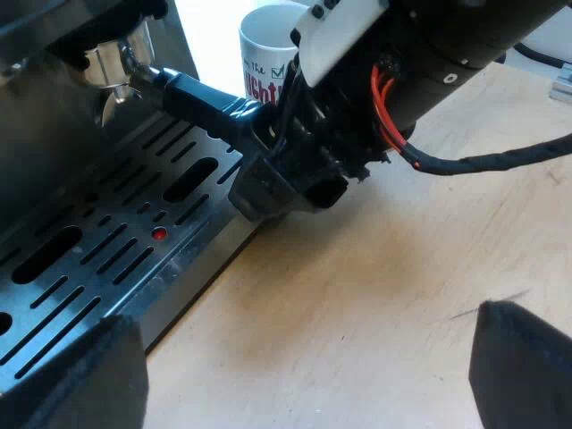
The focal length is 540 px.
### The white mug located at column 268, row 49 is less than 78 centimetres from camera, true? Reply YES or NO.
YES

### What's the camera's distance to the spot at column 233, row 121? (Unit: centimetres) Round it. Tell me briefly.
Looks like 31 centimetres.

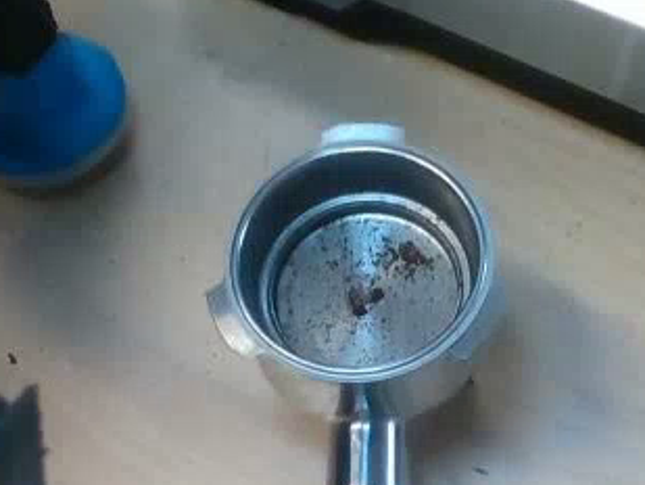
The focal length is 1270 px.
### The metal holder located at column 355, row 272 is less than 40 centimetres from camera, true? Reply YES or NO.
YES

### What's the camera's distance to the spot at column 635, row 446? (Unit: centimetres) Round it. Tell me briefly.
Looks like 31 centimetres.

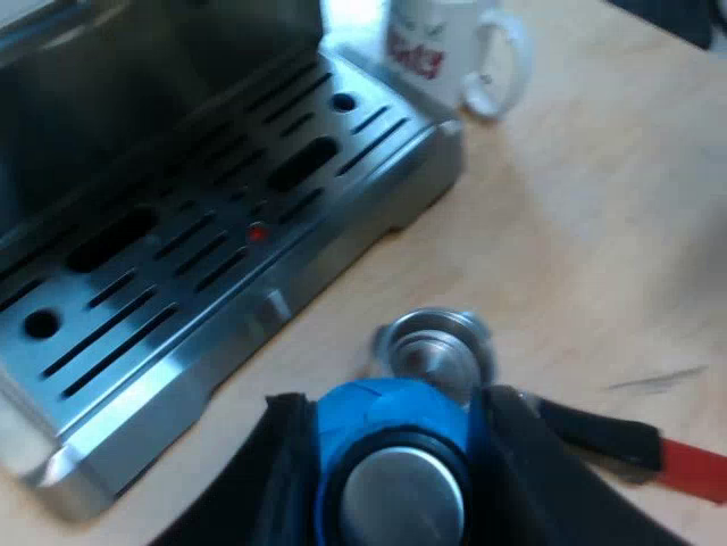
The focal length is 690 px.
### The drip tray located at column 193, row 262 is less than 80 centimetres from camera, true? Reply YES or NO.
YES

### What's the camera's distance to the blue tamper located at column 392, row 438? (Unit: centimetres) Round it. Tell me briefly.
Looks like 10 centimetres.

